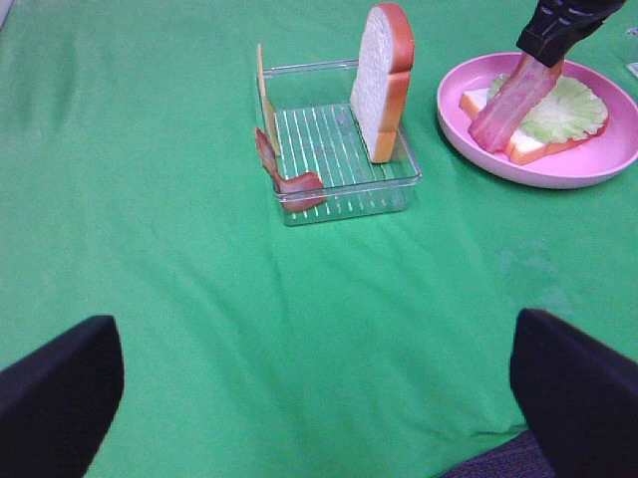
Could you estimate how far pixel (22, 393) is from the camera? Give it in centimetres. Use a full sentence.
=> From where the picture was taken, pixel (22, 393) is about 8 centimetres away.
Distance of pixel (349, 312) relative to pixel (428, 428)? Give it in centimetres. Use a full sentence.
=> The segment joining pixel (428, 428) and pixel (349, 312) has a length of 10 centimetres.
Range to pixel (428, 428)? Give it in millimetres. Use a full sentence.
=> The camera sees pixel (428, 428) at a depth of 348 millimetres.
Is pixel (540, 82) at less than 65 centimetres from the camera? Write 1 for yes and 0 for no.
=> 1
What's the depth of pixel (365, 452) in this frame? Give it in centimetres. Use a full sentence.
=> From the lens, pixel (365, 452) is about 34 centimetres away.
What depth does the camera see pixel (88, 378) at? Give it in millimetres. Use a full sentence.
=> Along the camera's viewing axis, pixel (88, 378) is 103 millimetres out.
